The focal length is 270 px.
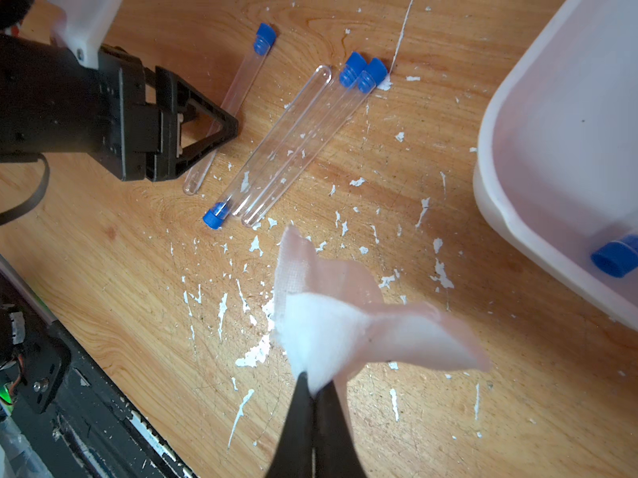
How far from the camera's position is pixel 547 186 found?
0.169 meters

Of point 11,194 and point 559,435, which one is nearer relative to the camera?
point 559,435

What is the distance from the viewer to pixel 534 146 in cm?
17.2

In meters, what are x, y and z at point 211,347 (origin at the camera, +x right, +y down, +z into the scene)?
(-0.096, 0.089, 0.239)

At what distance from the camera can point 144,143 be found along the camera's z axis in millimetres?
180

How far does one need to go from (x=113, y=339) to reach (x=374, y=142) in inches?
12.37

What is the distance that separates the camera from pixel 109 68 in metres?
0.159

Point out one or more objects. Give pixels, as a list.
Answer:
- crumpled white tissue (335,327)
- white tub (521,104)

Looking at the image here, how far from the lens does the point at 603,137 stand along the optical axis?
0.162 m

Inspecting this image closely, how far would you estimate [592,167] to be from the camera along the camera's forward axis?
0.163 m

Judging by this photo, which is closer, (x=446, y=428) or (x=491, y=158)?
(x=491, y=158)

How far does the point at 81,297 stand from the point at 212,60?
11.13 inches

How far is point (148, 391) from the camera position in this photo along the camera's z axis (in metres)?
0.257

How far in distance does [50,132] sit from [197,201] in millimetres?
114

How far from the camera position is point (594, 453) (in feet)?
0.509

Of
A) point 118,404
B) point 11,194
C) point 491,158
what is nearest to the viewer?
point 491,158

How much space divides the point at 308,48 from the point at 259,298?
0.685 ft

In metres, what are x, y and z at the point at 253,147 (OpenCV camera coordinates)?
(-0.061, -0.079, 0.244)
